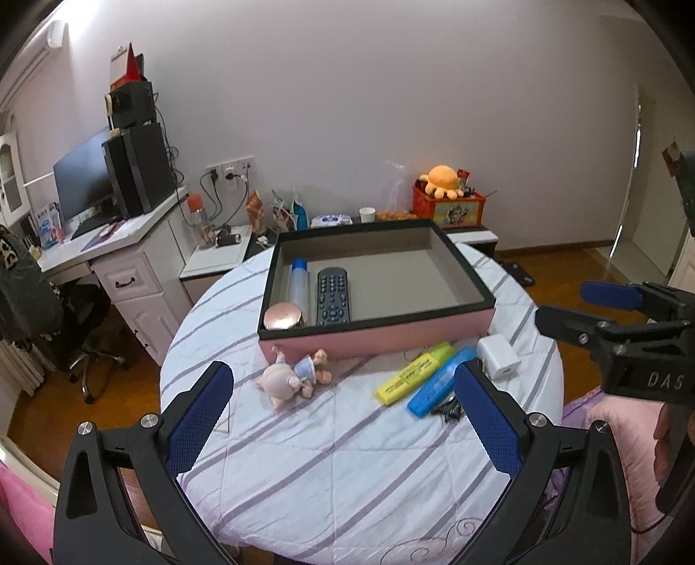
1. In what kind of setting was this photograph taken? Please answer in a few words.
A room inside a home
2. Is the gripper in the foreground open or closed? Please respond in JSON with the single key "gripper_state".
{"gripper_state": "open"}
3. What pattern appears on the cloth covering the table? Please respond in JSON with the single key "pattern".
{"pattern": "stripes"}
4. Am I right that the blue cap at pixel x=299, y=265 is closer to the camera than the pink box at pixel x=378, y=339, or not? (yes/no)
no
